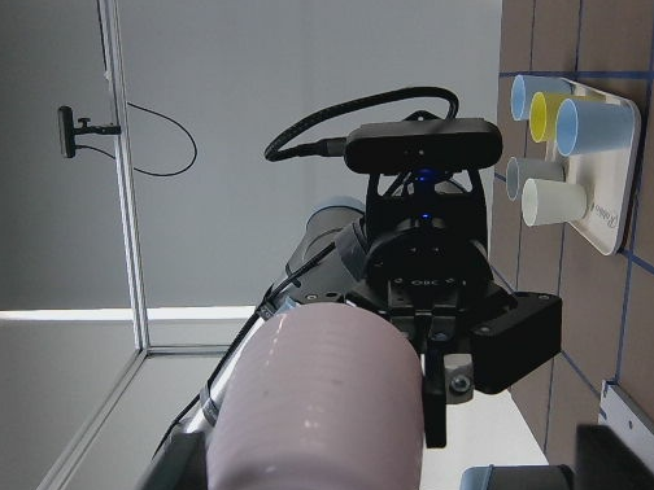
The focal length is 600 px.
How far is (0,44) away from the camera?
7.222ft

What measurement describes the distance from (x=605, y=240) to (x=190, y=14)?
69.82 inches

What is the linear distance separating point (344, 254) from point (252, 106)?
6.143ft

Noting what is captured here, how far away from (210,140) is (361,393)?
2203mm

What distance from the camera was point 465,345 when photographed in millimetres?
247

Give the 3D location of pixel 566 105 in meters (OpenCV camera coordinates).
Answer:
(0.329, -0.192, 0.807)

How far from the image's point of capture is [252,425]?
16.9cm

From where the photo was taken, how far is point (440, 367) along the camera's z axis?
231 millimetres

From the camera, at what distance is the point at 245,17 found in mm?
2139

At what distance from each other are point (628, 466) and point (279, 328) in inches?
4.72

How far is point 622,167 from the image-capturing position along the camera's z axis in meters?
0.811

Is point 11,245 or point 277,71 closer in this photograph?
point 277,71

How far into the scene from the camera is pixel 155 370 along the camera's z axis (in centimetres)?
169.9

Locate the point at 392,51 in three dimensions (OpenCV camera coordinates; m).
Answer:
(0.236, -0.700, 2.132)

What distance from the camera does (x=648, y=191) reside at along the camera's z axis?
75.2 centimetres

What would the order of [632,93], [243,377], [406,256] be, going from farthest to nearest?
[632,93]
[406,256]
[243,377]

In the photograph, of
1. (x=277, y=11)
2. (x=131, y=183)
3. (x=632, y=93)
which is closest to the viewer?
(x=632, y=93)

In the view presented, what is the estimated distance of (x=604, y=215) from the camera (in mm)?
874

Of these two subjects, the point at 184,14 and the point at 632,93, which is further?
the point at 184,14

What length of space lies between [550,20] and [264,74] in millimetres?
1312

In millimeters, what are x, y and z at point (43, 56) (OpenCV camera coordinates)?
(-1035, -691, 2199)

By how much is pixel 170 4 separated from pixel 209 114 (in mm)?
410

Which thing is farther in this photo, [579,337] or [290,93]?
[290,93]
